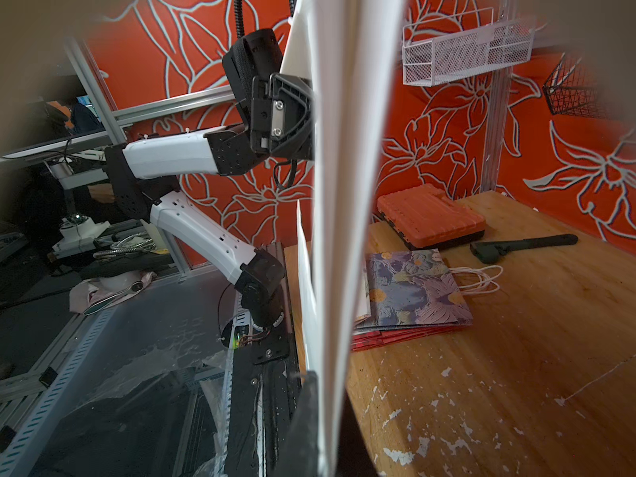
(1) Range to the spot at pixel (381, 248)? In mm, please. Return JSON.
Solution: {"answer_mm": 731}
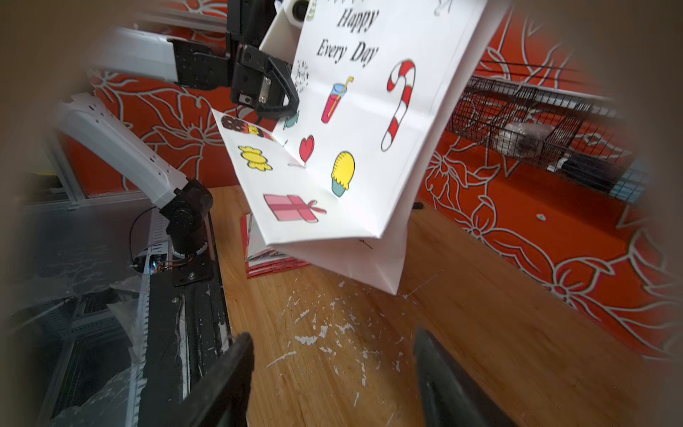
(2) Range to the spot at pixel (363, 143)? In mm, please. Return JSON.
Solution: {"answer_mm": 165}
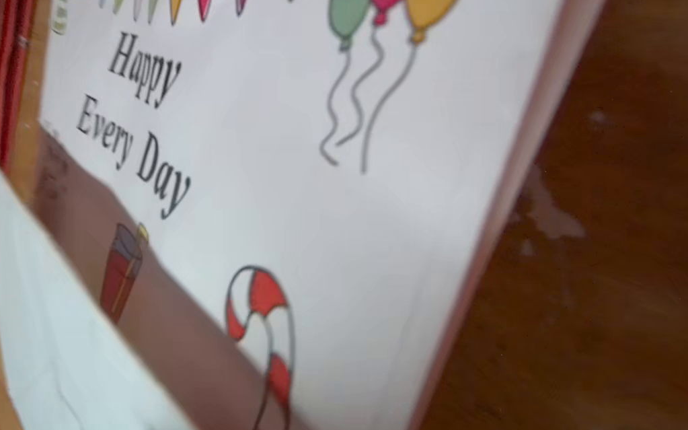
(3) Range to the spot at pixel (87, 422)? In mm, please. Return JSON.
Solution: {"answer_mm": 101}
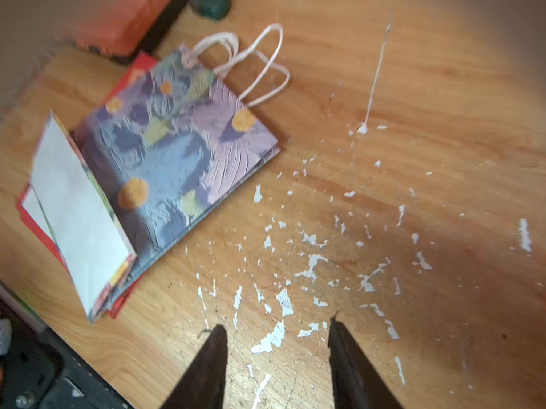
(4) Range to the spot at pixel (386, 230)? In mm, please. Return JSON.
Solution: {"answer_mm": 241}
